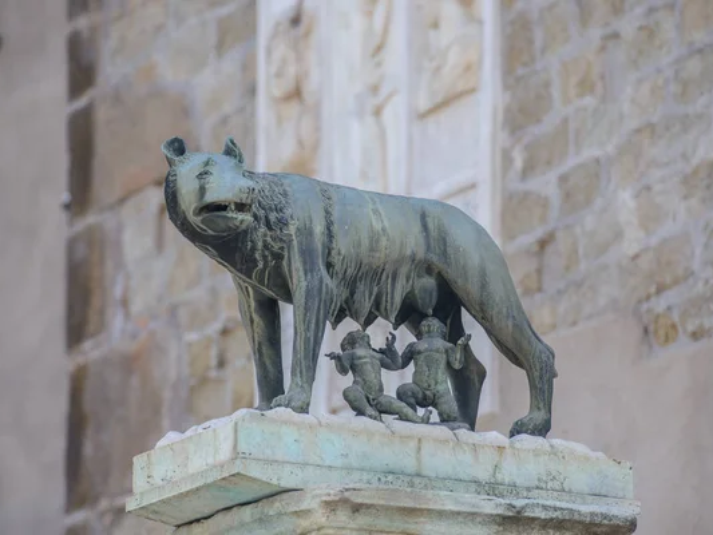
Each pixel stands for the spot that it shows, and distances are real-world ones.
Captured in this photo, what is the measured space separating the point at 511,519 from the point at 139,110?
9292 millimetres

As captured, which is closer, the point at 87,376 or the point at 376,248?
the point at 376,248

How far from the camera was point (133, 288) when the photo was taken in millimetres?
17018

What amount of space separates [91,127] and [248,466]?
1009 cm

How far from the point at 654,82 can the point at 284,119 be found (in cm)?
318

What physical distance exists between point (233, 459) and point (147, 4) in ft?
32.1

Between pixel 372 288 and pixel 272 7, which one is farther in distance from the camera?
pixel 272 7

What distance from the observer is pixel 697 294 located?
11.8 metres

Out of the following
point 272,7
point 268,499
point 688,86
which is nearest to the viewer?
point 268,499

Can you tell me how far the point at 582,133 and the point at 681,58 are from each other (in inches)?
26.5

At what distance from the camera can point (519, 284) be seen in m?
13.0

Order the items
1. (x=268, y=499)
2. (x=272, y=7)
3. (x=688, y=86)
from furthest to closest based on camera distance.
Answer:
(x=272, y=7)
(x=688, y=86)
(x=268, y=499)

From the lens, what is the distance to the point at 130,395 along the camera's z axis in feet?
55.3

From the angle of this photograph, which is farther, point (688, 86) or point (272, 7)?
point (272, 7)

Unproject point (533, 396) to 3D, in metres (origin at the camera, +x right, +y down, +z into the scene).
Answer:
(0.35, 0.25, 8.88)

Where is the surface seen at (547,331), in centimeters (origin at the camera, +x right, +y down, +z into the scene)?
(54, 18, 1272)

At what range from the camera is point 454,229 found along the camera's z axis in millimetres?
8820

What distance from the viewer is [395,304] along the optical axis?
28.6 feet

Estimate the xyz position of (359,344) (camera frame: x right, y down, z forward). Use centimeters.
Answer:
(1, 14, 849)

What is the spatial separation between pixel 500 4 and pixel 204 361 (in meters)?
2.83

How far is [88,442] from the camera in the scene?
1716 cm

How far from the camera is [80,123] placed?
17847 millimetres

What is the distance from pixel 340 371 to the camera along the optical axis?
27.7 feet
